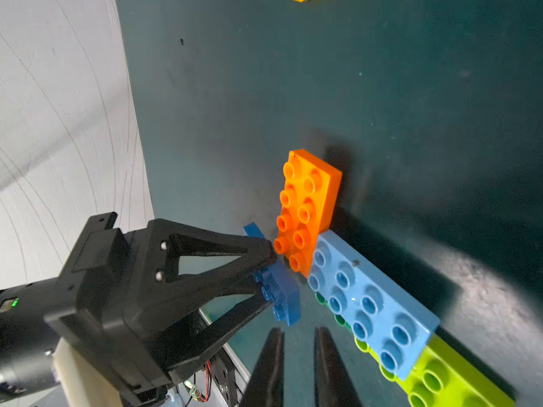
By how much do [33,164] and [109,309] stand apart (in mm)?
546

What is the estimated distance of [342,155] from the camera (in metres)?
0.144

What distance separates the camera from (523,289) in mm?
90

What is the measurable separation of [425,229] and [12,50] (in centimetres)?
66.9

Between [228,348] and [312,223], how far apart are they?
0.279 m

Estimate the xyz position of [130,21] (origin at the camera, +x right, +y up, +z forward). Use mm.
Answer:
(-229, 278, 441)

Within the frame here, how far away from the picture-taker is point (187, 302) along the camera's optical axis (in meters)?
0.155

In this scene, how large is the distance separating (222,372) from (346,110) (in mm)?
363

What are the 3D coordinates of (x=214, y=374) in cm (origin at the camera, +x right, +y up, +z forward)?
(-8.0, -22.8, 39.4)

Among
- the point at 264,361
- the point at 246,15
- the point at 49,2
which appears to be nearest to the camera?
the point at 264,361

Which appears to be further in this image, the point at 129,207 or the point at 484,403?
the point at 129,207

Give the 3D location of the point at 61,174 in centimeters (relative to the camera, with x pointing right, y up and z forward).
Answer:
(-41.8, 5.6, 55.7)

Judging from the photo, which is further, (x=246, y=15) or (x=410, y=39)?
(x=246, y=15)

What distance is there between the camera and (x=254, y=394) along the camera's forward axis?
71mm

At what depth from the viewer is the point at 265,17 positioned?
17.5 cm

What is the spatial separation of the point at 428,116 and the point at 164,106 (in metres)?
0.364

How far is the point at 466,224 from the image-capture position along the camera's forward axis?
101mm

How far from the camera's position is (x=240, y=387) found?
349 millimetres

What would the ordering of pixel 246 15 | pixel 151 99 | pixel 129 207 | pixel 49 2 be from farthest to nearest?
pixel 129 207 → pixel 49 2 → pixel 151 99 → pixel 246 15

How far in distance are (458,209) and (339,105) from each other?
0.074 meters

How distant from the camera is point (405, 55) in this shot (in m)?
0.108

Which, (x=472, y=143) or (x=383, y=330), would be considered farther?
(x=383, y=330)

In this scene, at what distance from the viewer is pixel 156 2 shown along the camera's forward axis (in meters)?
0.332
